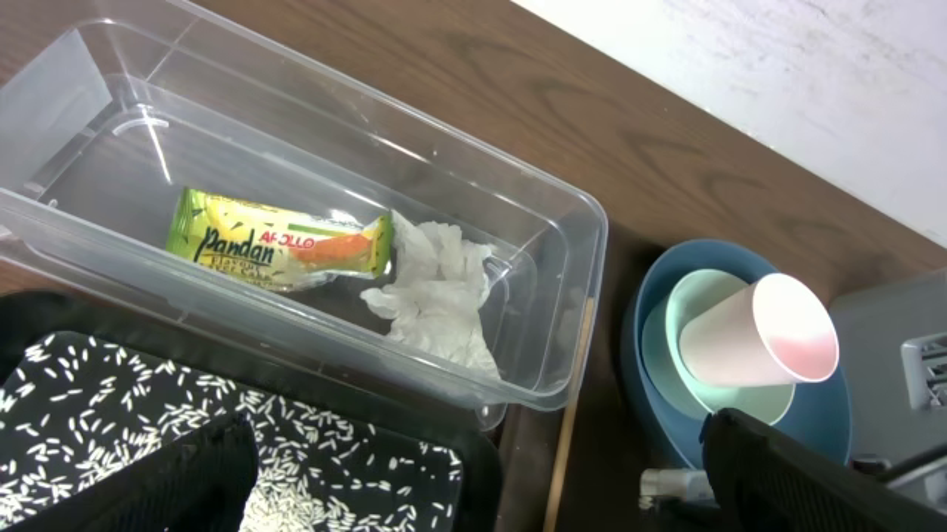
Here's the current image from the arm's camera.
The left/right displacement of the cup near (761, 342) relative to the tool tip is 18.2cm right.
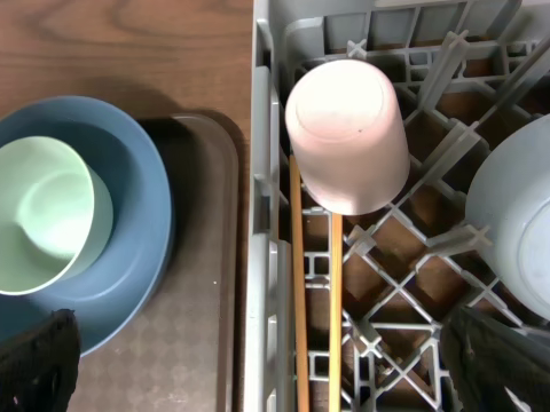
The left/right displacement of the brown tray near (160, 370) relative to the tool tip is 7.3cm left.
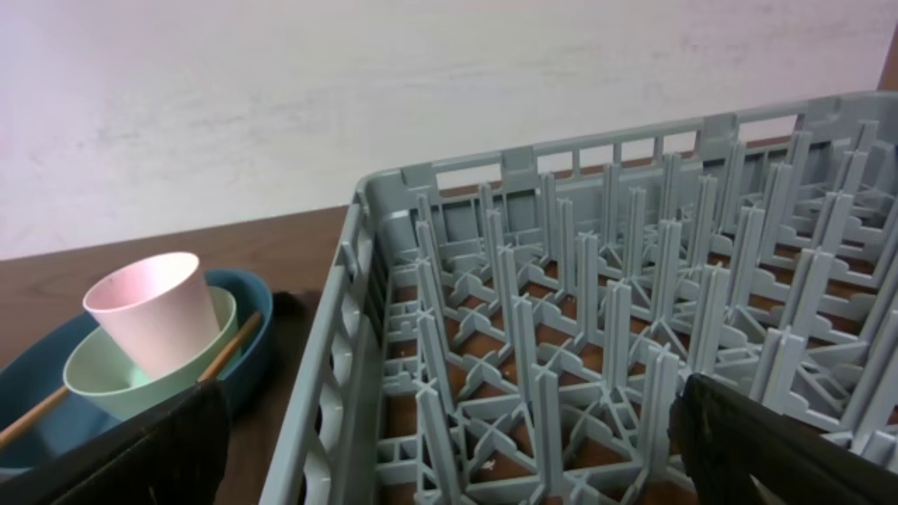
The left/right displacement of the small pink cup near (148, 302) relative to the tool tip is 20.0cm left.
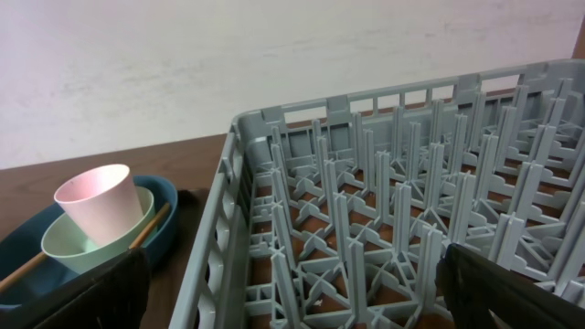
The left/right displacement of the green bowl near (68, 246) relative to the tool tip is 25.8cm left.
